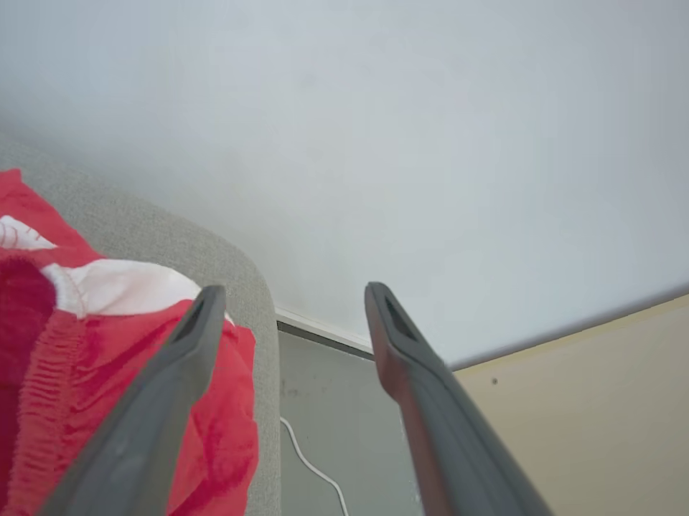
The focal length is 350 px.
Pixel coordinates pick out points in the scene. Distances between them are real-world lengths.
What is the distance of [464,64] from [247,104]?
0.214 meters

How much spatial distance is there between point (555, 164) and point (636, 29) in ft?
0.478

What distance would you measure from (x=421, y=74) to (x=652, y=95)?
0.859ft

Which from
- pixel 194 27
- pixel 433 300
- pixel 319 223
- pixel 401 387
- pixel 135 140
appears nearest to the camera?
pixel 401 387

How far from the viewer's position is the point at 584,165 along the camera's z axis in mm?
465

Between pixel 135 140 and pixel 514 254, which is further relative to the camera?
pixel 514 254

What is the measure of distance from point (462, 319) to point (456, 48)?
0.497 meters

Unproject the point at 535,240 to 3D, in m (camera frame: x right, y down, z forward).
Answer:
(0.283, -0.025, 0.557)

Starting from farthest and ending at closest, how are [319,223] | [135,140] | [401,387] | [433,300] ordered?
[433,300] → [319,223] → [135,140] → [401,387]

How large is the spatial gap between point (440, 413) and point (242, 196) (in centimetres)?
40.8

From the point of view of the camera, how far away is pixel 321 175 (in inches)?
16.85

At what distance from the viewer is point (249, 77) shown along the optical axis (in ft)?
1.114

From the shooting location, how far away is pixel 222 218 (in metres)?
0.455

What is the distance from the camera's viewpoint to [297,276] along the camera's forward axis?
1.829ft

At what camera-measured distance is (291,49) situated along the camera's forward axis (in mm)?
328

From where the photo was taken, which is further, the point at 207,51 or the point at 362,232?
the point at 362,232

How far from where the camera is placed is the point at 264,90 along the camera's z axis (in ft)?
1.149

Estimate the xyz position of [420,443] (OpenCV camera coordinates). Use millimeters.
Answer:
(15, 37, 69)

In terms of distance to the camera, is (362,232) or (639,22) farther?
(362,232)

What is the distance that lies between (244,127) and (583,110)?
1.195 ft

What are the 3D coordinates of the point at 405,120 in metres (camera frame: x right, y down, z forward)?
(0.063, -0.147, 0.394)

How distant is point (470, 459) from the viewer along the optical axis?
6.0 cm

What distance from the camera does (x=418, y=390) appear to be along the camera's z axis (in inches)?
2.97
